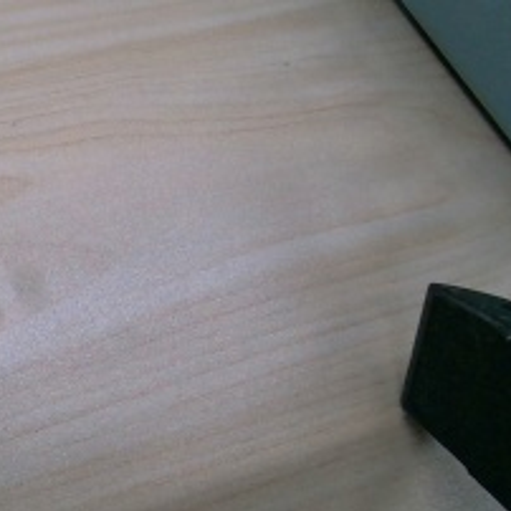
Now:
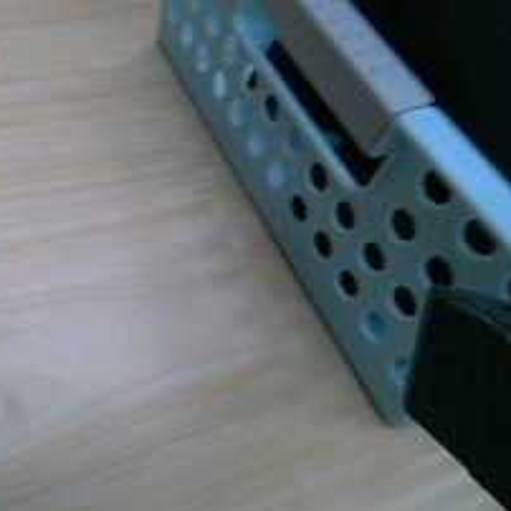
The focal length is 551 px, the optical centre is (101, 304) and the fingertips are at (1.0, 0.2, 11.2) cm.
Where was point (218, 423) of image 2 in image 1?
[361, 318]
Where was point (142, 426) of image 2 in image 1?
[235, 319]
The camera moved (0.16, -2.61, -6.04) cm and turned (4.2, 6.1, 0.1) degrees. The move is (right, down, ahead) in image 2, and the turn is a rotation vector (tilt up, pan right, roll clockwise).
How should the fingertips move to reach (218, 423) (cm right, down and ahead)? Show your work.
Match in image 1: (361, 318)
Lens distortion: small
With the camera's turn undone = (361, 318) rotated by (-4.2, -6.1, -0.1) degrees = (293, 357)
Shift in x = 293 - 218 = 75 px
Pixels from centre = 293 - 101 = 192 px
Depth = (focal length * move right - pixels from centre * move ahead) / shift = (551 * 0.16 - 192 * (-6.04)) / 75 = (88.16 - (-1159.68)) / 75 = 1247.84 / 75 = 16.6 cm
Right of the camera = (x - centre x) * depth / focal length = (218 - 101) * 16.6 / 551 = 3.5 cm
Down from the camera = (y - centre y) * depth / focal length = (423 - 304) * 16.6 / 551 = 3.6 cm
Offset = (right, down, depth) - fingertips = (3.5, 3.6, 16.6) - (1.0, 0.2, 11.2) = (2.5, 3.4, 5.4) cm
Between the fingers? no
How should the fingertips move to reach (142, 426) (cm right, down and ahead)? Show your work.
Match in image 1: (235, 319)
Lens distortion: small
With the camera's turn undone = (235, 319) rotated by (-4.2, -6.1, -0.1) degrees = (175, 359)
Shift in y = 359 - 426 = -67 px
Pixels from centre = 359 - 304 = 55 px
Depth = (focal length * move down - pixels from centre * move ahead) / shift = (551 * (-2.61) - 55 * (-6.04)) / (-67) = (-1438.11 - (-332.2)) / (-67) = -1105.91 / (-67) = 16.5 cm
Right of the camera = (x - centre x) * depth / focal length = (142 - 101) * 16.5 / 551 = 1.2 cm
Down from the camera = (y - centre y) * depth / focal length = (426 - 304) * 16.5 / 551 = 3.7 cm
Offset = (right, down, depth) - fingertips = (1.2, 3.7, 16.5) - (1.0, 0.2, 11.2) = (0.2, 3.5, 5.3) cm
Between the fingers? no
